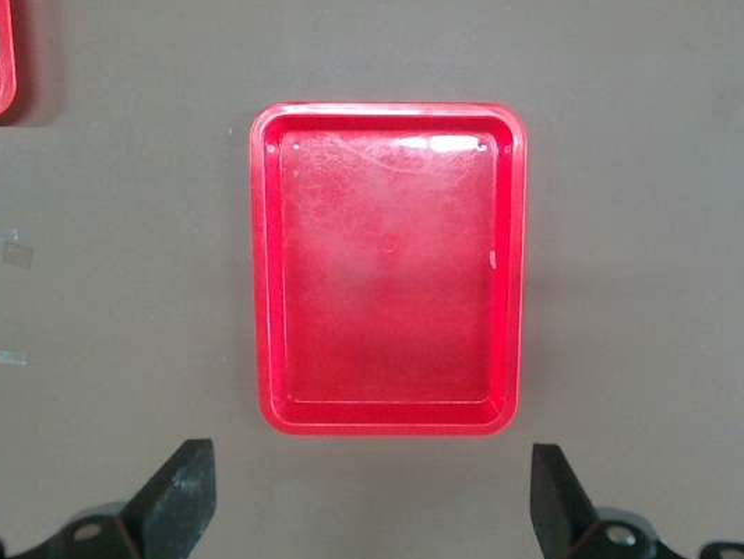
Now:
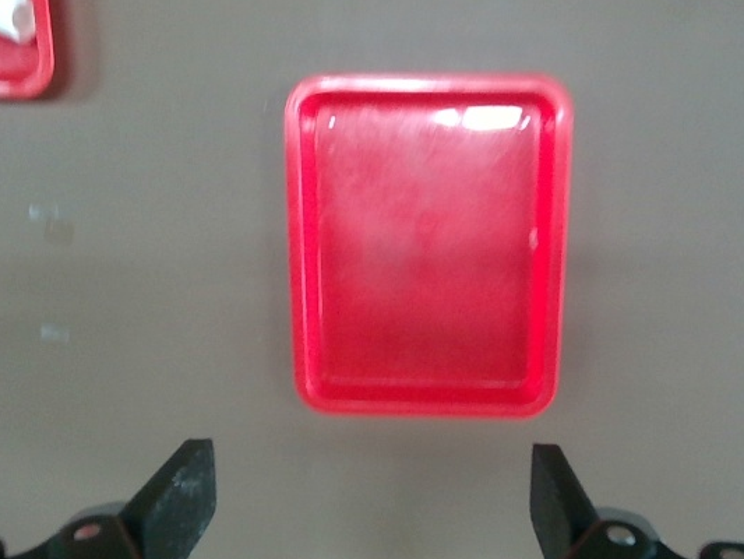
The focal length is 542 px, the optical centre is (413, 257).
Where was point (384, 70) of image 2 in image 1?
[347, 97]
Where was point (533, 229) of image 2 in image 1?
[493, 251]
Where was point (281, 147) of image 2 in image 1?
[245, 171]
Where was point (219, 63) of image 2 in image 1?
[185, 89]
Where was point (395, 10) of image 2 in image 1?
[358, 40]
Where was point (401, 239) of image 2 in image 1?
[364, 261]
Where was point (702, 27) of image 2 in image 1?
[647, 59]
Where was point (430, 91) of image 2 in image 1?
[392, 117]
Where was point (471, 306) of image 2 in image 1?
[433, 326]
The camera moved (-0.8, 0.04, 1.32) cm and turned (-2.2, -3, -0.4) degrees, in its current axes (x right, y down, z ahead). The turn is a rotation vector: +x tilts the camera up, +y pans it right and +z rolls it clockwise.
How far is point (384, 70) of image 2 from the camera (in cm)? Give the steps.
In image 1: (347, 97)
Lens distortion: small
Without the rotation = (347, 97) rotated by (2.2, 3, 0.4) degrees = (376, 75)
Parallax in x = 376 - 384 = -8 px, too small to triangulate
Depth ~ 51.7 cm
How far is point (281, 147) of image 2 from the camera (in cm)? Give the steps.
In image 1: (245, 171)
Lens distortion: small
Without the rotation = (245, 171) rotated by (2.2, 3, 0.4) degrees = (275, 150)
Parallax in x = 275 - 281 = -6 px, too small to triangulate
Depth ~ 53.6 cm
